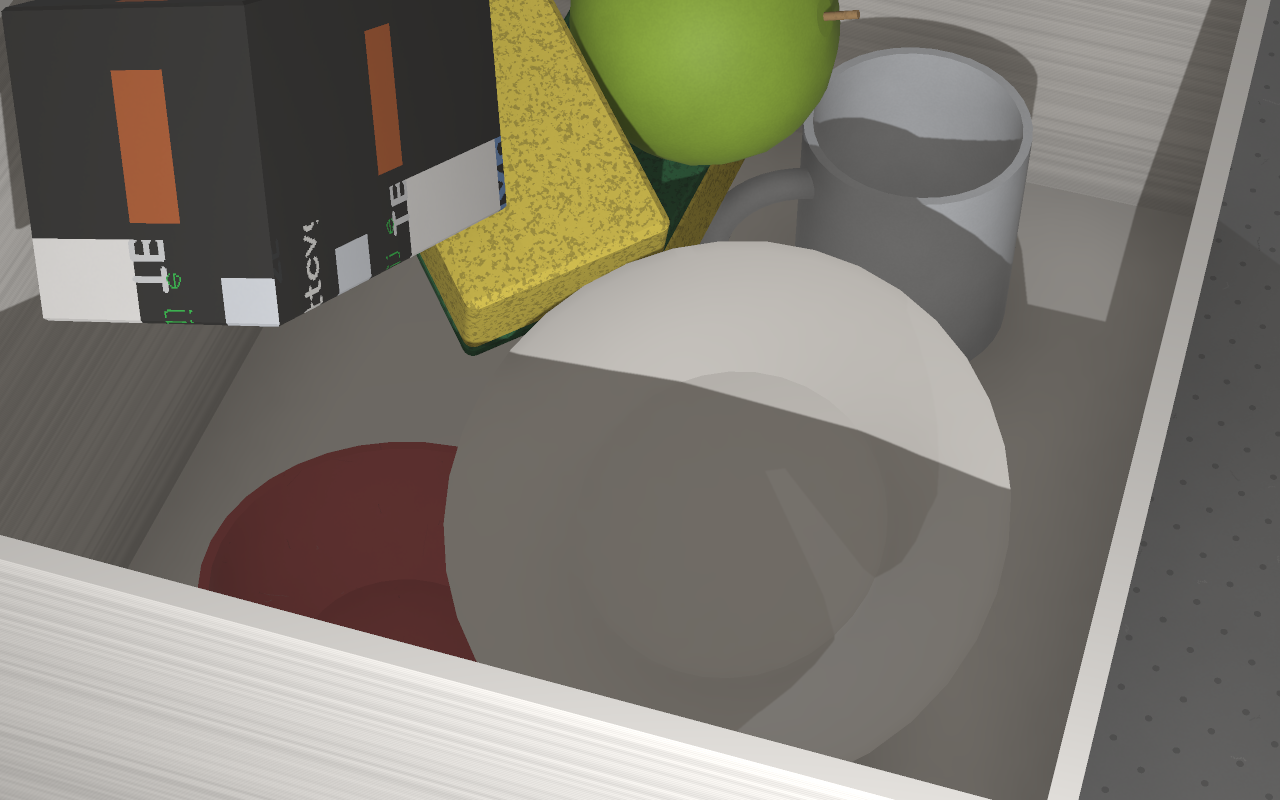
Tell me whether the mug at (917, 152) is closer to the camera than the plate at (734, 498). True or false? False.
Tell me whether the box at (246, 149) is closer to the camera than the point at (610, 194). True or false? True.
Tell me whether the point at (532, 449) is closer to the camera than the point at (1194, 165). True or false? True.
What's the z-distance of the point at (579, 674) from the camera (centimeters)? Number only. 67.3
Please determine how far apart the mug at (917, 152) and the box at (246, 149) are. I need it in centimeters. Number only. 33.9
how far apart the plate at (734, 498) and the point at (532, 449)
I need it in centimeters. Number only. 5.7
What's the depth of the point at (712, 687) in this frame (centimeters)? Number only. 67.0
